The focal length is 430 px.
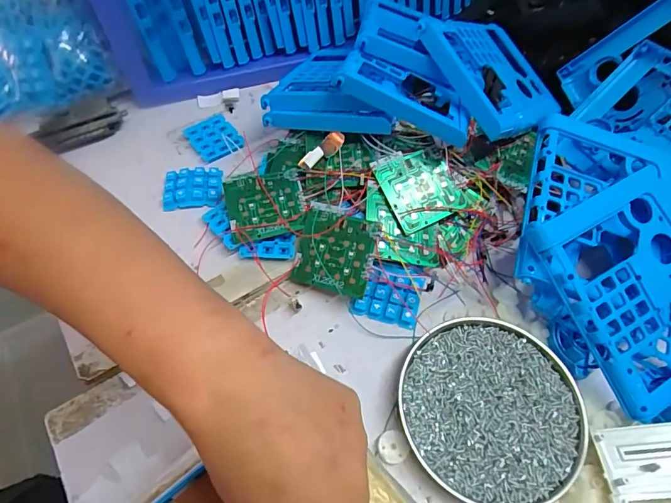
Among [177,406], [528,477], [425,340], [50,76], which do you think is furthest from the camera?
[50,76]

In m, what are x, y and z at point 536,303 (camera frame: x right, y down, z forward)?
(0.167, 0.043, 0.354)

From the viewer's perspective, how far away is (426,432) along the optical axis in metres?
0.324

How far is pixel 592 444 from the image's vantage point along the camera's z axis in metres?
0.312

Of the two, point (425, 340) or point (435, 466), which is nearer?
point (435, 466)

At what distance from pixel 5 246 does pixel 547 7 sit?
0.612m

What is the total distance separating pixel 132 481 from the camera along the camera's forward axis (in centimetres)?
30.4

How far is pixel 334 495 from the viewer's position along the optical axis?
203 mm

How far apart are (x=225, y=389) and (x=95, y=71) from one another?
17.67 inches

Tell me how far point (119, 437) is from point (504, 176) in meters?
0.406

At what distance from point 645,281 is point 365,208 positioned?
230 millimetres

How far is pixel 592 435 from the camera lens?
0.316 meters

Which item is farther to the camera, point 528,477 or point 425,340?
point 425,340

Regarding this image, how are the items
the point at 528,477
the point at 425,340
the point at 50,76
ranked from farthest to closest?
the point at 50,76 > the point at 425,340 > the point at 528,477

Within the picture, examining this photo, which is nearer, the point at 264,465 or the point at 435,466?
the point at 264,465

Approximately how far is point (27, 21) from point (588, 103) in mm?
605

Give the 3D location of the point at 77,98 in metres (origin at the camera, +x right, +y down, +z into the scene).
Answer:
(-0.294, -0.175, 0.487)

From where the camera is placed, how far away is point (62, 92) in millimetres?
481

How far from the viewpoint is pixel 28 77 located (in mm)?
465

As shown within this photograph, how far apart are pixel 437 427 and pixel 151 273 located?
24.1 centimetres

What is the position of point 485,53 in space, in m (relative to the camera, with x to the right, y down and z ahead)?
(0.152, -0.200, 0.431)

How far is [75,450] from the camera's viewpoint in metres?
0.317

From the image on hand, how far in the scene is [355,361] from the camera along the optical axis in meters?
0.366
